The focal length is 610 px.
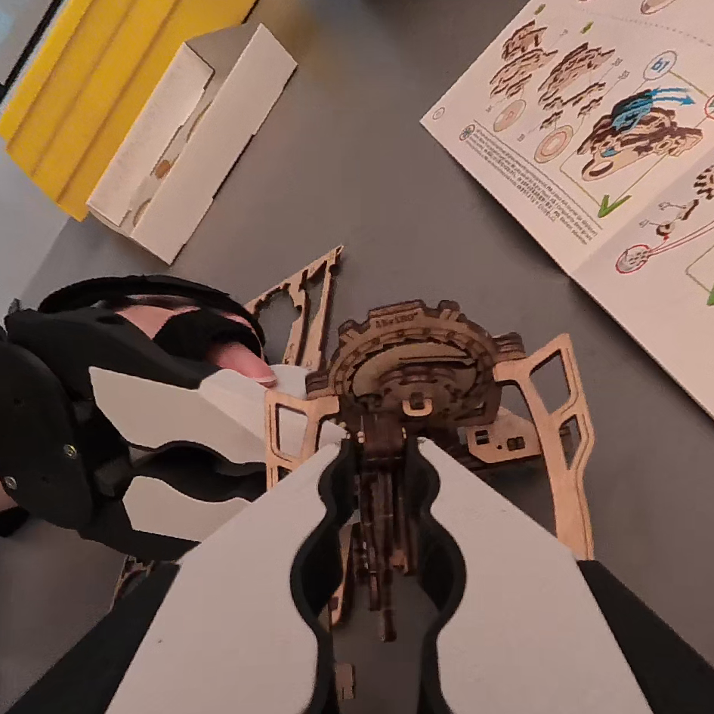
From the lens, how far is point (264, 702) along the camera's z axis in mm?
66

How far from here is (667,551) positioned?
5.30 inches

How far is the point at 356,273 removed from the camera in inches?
11.57

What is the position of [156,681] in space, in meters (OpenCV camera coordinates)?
(-0.025, 0.040, 0.069)

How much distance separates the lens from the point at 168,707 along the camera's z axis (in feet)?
0.215

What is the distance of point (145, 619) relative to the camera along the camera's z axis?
0.080m

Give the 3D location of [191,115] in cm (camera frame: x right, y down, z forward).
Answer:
(-14.9, -20.5, 62.7)

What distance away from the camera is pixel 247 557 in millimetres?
92

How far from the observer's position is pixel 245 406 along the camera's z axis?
0.184 m

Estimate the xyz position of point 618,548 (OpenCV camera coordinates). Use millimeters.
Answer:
(65, 48, 143)

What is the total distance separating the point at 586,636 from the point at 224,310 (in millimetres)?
214

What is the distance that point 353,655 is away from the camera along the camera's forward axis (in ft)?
0.585

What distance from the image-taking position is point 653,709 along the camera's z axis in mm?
62
